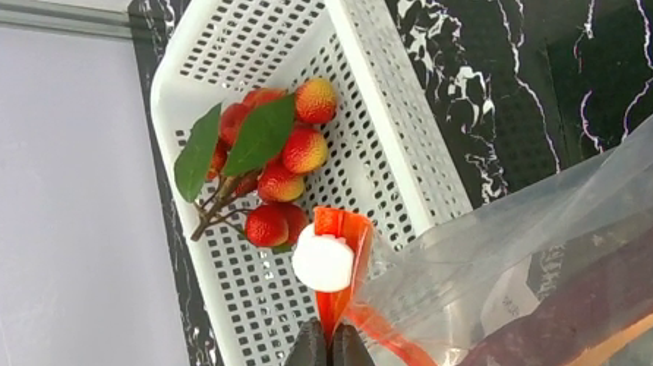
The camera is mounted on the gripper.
> If the robot picked up the white slider at pixel (324, 258), would it need to carry it left or right to reach the serrated green leaf at pixel (191, 169)?
left
> The spot occupied by the white lattice basket at pixel (284, 12) is where the white slider at pixel (324, 258) needs to end up; what move in the camera's left/right, up/down and forward/back directions gets it there? No need to be exact.
left 4 cm; up 21 cm; forward 34 cm
> For reaching the serrated green leaf at pixel (191, 169), does the white slider at pixel (324, 258) go up or down in the picture?
up
